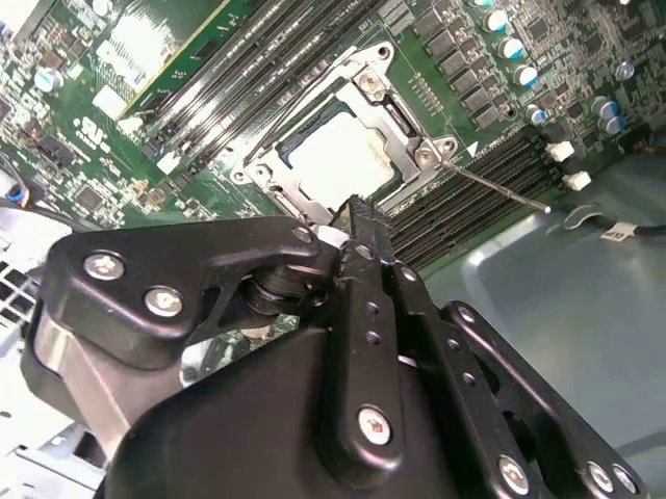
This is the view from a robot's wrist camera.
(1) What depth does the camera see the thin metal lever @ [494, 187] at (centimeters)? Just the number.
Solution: 21.7
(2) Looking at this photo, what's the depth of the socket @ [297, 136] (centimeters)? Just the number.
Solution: 20.2
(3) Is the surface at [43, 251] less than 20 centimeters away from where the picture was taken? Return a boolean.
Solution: false
